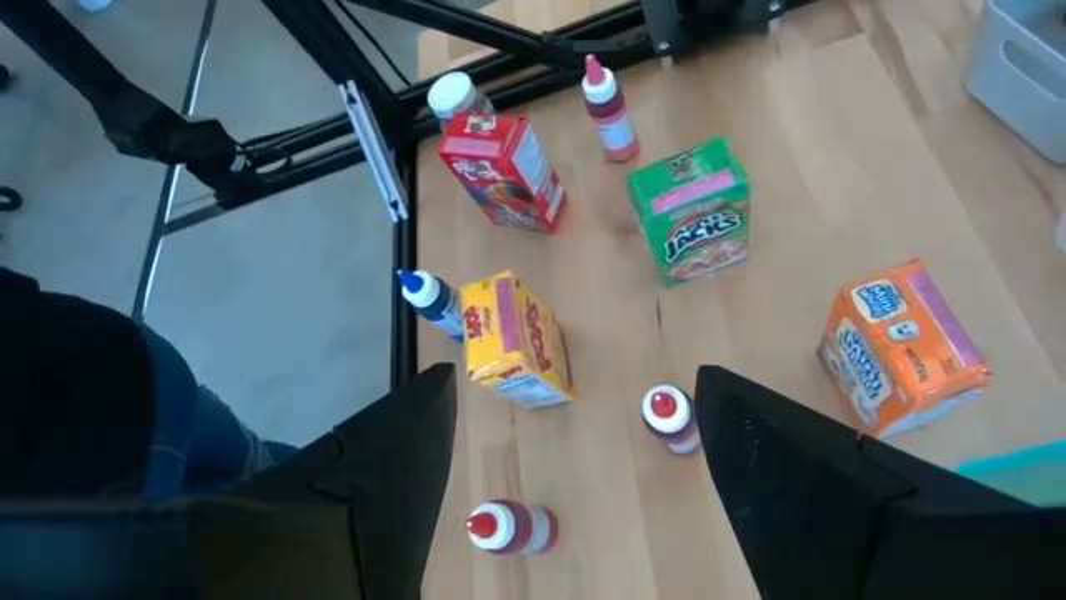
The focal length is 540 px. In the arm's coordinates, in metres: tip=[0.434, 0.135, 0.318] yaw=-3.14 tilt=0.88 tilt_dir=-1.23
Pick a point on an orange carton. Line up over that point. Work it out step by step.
Orange carton: at (895, 347)
Where the gripper would land: (718, 511)
Error right in the picture ≈ 0.106 m
Error up in the picture ≈ 0.067 m
Picture right, in the arm's axes = (cos(yaw), sin(yaw)) = (cos(-3.14), sin(-3.14)) = (-1.000, -0.002)
Picture up, in the arm's axes = (-sin(yaw), cos(yaw)) = (0.002, -1.000)
Move = error right × picture right + error up × picture up = 0.106 × (-1.000, -0.002) + 0.067 × (0.002, -1.000) = (-0.106, -0.067) m
Goal = tip + move = (0.434, 0.135) + (-0.106, -0.067) = (0.328, 0.068) m
Length of the move = √((-0.106)² + (-0.067)²) = 0.125 m
Lined up to begin with (within 0.02 m)? 0.125 ≥ 0.02, so no
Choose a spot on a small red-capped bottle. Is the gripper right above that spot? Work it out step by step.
Small red-capped bottle: at (672, 419)
Where the gripper would land: (718, 511)
Error right in the picture ≈ -0.013 m
Error up in the picture ≈ 0.046 m
Picture right, in the arm's axes = (cos(yaw), sin(yaw)) = (cos(-3.14), sin(-3.14)) = (-1.000, -0.002)
Picture up, in the arm's axes = (-sin(yaw), cos(yaw)) = (0.002, -1.000)
Move = error right × picture right + error up × picture up = -0.013 × (-1.000, -0.002) + 0.046 × (0.002, -1.000) = (0.013, -0.046) m
Goal = tip + move = (0.434, 0.135) + (0.013, -0.046) = (0.447, 0.089) m
Length of the move = √(0.013² + (-0.046)²) = 0.048 m
Lined up (within 0.02 m)? 0.048 ≥ 0.02, so no
